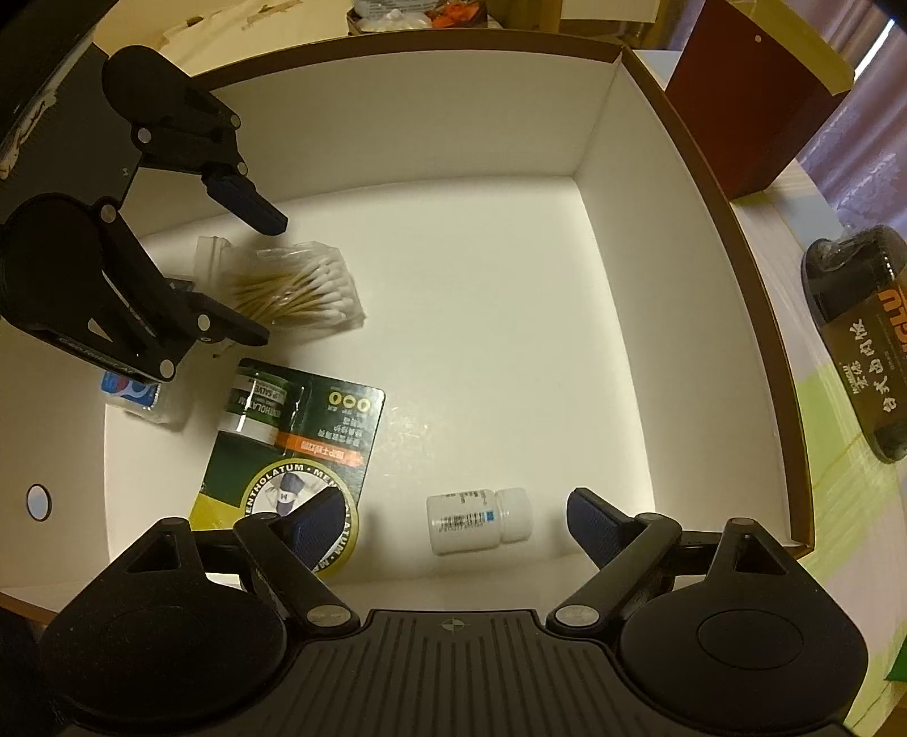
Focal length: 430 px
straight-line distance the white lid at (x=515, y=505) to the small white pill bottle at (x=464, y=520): 2.4cm.
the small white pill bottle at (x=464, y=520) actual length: 4.7cm.
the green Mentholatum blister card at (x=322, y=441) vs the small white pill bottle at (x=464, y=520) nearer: The small white pill bottle.
